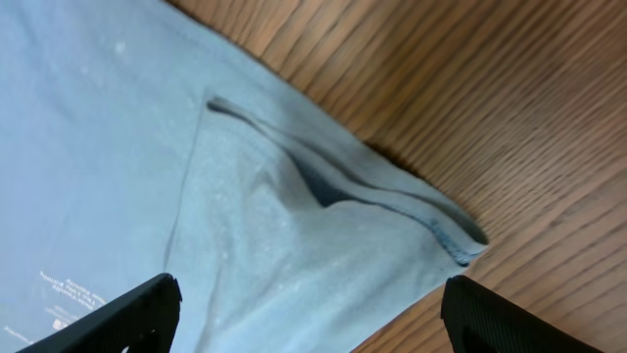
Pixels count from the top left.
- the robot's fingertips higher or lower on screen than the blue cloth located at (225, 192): Lower
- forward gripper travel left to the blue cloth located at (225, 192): 9.9 centimetres
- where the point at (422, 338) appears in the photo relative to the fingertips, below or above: Below
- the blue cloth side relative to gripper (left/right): Left
